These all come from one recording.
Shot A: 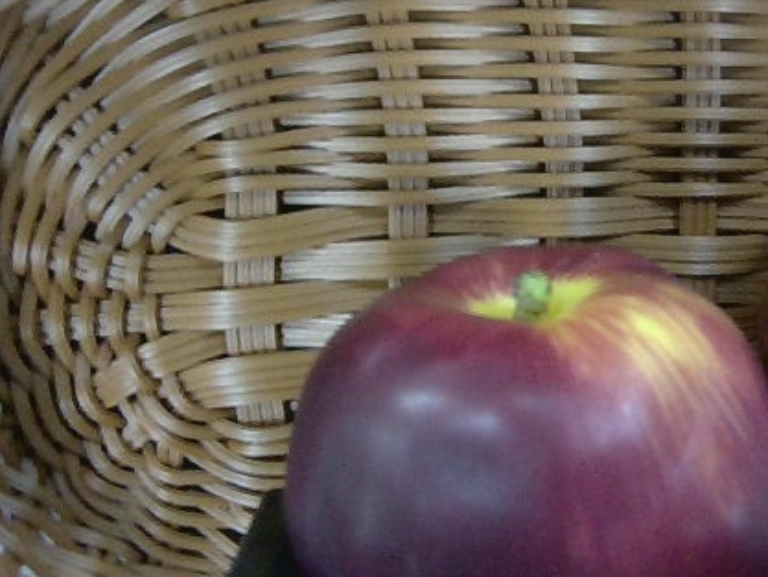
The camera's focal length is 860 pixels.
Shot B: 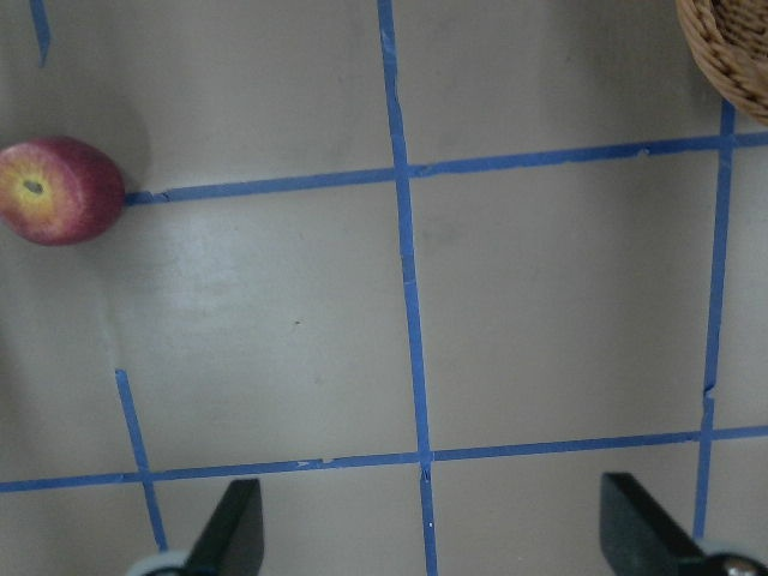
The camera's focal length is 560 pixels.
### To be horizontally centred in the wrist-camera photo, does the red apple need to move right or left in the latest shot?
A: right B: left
A

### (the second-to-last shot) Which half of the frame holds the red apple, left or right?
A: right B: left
A

